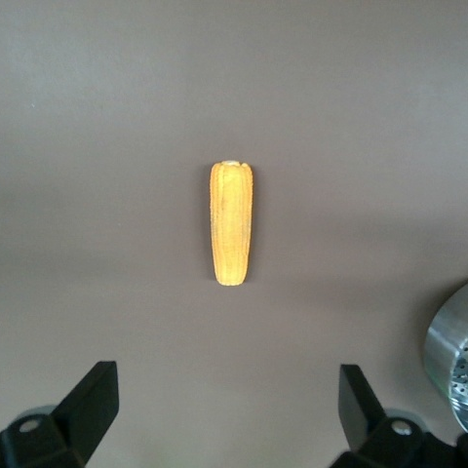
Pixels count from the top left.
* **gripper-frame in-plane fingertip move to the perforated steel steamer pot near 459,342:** Right 25.9 cm and down 10.3 cm.
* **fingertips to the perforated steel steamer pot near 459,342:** 39.4 cm.
